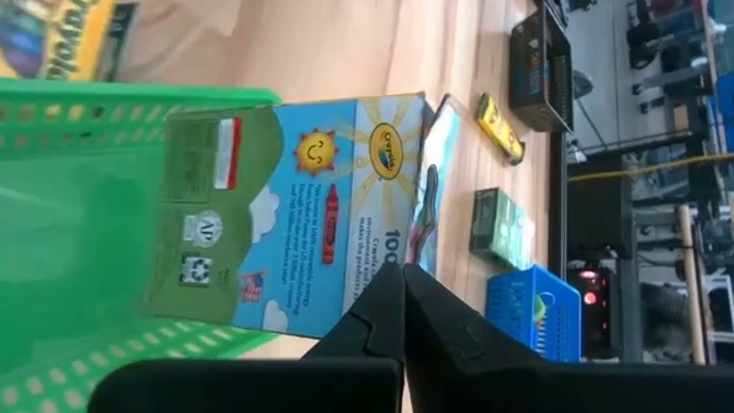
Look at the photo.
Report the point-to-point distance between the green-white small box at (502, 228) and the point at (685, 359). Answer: 108.8 in
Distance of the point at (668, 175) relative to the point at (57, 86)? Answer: 143.6 in
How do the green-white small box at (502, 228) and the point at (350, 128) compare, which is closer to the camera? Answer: The point at (350, 128)
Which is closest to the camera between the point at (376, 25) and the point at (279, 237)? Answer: The point at (279, 237)
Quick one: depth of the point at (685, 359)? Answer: 93.0 in
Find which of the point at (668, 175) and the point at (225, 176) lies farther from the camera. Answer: The point at (668, 175)
